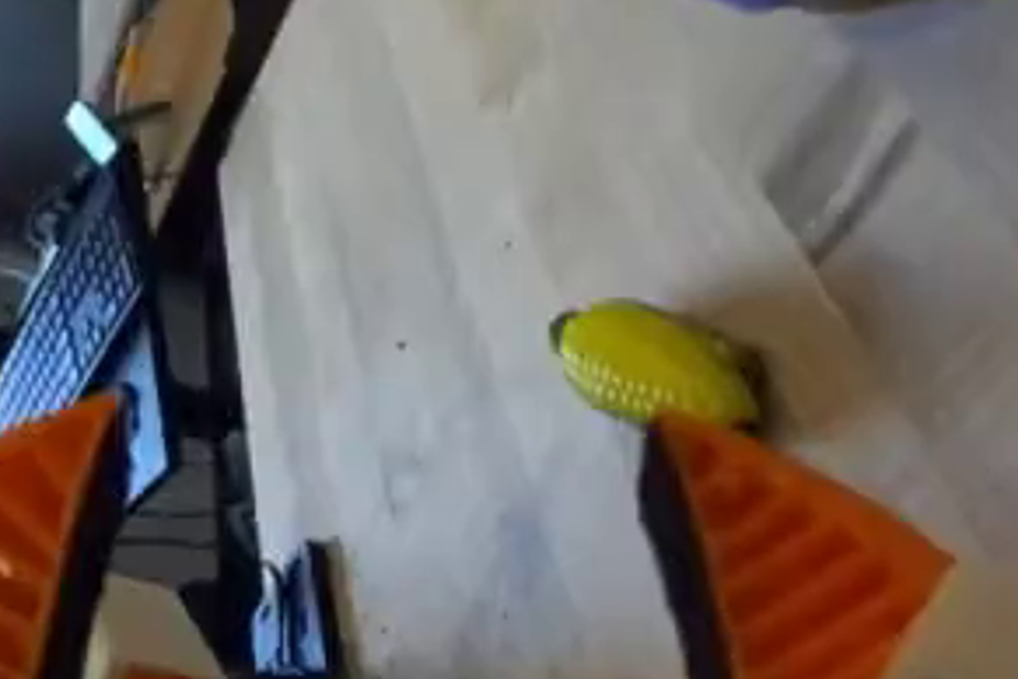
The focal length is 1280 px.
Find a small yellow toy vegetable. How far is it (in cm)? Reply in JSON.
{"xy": [655, 365], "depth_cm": 38.9}
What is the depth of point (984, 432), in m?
0.310
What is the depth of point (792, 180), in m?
0.399
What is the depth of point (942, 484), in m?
0.317
